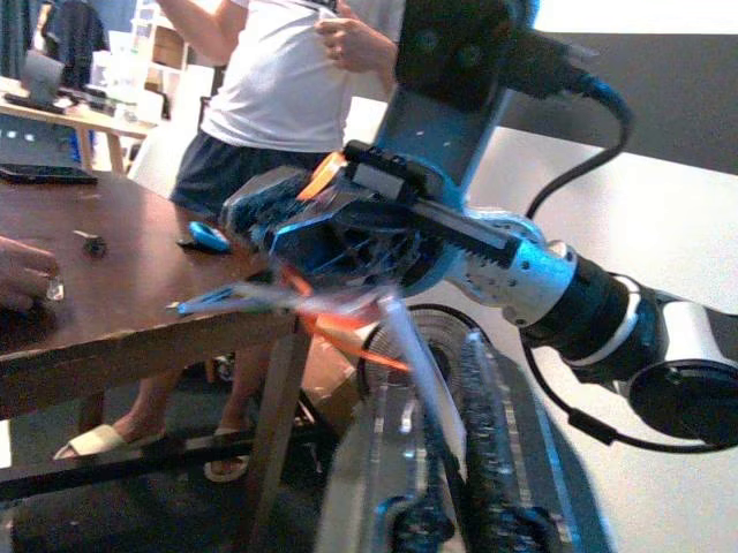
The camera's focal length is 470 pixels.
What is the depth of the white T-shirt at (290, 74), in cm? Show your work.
True span: about 25.4 cm
Endpoints: (227, 68), (349, 80)
Span in the image = sqrt((349 - 227)^2 + (80 - 68)^2) = 123 px
Depth = focal length * true span / span in the image = 470 * 25.4 / 123 = 97.1 cm
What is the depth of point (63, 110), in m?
1.422
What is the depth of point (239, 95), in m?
0.955
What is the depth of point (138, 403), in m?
1.093
